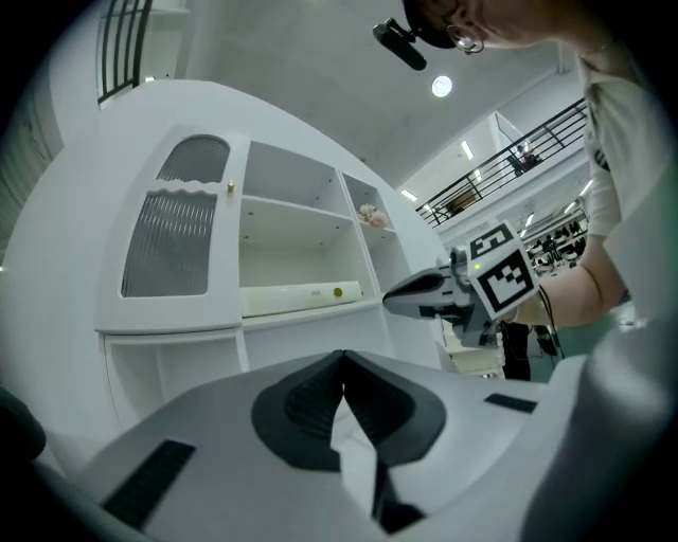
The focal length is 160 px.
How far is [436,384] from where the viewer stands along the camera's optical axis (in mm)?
58

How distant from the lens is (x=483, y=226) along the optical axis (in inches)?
114.90

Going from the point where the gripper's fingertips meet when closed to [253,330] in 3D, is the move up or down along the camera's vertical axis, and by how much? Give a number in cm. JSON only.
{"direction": "down", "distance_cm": 14.2}

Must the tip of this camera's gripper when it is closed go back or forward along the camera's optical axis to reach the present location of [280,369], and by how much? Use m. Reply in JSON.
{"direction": "back", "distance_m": 0.033}

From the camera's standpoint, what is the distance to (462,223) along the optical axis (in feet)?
10.885

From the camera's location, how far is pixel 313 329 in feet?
1.941

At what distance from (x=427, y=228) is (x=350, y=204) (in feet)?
5.903

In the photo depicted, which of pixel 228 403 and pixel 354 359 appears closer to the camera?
pixel 228 403

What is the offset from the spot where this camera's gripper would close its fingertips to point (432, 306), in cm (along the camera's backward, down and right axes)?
(-7.8, -0.7, 11.3)

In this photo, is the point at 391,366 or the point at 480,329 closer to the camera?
the point at 391,366

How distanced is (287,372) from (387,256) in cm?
77.5

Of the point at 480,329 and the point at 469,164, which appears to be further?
the point at 469,164

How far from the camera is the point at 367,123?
11.358ft

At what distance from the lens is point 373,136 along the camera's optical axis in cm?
381.8

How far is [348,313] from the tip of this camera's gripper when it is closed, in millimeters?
624

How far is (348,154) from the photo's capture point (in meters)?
1.461

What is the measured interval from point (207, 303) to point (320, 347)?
0.447 metres

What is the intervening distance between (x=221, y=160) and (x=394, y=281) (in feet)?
2.705

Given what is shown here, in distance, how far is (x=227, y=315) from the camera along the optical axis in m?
0.251

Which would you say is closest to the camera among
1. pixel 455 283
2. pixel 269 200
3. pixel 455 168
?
pixel 455 283

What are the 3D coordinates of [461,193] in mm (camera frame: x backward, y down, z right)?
(-3686, -2256, 3522)

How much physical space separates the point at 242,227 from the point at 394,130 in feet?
17.980

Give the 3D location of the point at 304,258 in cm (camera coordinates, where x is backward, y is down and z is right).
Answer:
(-68.2, -5.3, -15.0)

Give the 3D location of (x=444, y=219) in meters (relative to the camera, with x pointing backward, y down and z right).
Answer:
(-4.095, -1.519, 3.093)

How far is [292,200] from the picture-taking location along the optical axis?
782 millimetres

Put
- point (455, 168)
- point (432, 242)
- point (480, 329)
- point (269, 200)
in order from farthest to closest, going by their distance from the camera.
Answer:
point (455, 168) → point (432, 242) → point (269, 200) → point (480, 329)

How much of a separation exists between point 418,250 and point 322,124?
4262mm
